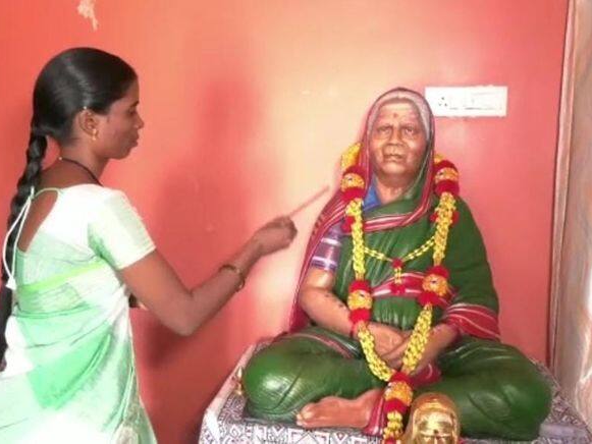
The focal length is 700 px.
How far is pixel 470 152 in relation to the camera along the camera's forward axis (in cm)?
216

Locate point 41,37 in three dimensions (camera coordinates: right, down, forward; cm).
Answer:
(-83, -60, 226)

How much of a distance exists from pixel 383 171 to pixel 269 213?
476 mm

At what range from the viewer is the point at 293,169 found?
2.23 m

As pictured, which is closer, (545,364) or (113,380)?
(113,380)

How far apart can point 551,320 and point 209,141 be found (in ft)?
3.94

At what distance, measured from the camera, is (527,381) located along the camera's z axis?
5.22ft

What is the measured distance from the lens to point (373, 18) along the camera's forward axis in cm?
214

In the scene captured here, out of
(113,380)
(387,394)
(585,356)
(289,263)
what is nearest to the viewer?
(113,380)

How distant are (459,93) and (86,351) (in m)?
1.35

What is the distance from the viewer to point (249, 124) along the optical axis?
2230 mm

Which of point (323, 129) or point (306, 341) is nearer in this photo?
point (306, 341)

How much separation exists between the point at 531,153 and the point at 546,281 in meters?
0.40

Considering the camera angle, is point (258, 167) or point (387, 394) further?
point (258, 167)

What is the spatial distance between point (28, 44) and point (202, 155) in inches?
26.6

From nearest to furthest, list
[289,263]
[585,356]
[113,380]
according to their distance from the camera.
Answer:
1. [113,380]
2. [585,356]
3. [289,263]

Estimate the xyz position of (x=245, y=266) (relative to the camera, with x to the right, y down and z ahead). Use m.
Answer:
(-0.11, 0.10, 1.52)

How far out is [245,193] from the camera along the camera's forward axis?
88.9 inches

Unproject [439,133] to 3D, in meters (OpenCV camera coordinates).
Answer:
(0.44, -0.27, 2.15)

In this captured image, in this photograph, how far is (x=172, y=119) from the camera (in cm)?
225

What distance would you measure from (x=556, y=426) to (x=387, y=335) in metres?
0.44

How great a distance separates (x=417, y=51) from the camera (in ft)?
7.00

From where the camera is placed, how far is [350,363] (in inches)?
67.3
